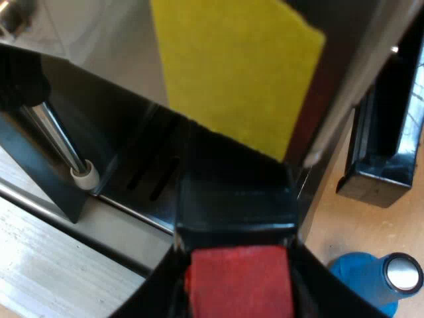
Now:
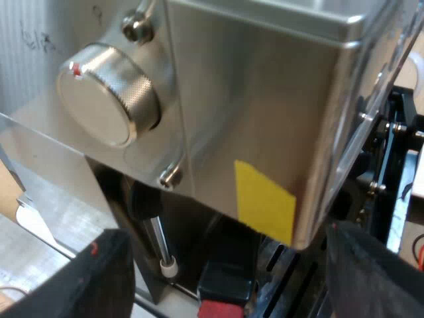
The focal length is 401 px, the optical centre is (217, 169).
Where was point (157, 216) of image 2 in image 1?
[42, 104]
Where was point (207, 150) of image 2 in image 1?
out of view
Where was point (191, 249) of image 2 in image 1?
[120, 151]
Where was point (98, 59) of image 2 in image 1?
out of view
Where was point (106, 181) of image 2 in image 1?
out of view
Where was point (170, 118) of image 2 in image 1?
out of view
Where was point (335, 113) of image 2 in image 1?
out of view
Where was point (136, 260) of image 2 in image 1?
[26, 170]
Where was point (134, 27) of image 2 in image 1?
out of view
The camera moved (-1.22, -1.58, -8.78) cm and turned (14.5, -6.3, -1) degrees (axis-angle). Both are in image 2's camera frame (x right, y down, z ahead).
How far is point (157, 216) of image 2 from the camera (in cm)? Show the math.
Match in image 1: (42, 104)
Lens distortion: small
Corrected for the turn = (42, 104) rotated by (-14.5, 6.3, 1) degrees = (94, 204)
Disparity in x = 94 - 157 = -63 px
Pixels from centre = 94 - 217 = -123 px
Depth = (focal length * move right - pixels from centre * move ahead) / disparity = (401 * (-1.22) - (-123) * (-8.78)) / (-63) = (-489.22 - 1079.94) / (-63) = -1569.16 / (-63) = 24.9 cm
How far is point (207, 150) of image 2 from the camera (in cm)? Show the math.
Match in image 1: out of view, so can't triangulate
Depth ≈ 15.8 cm
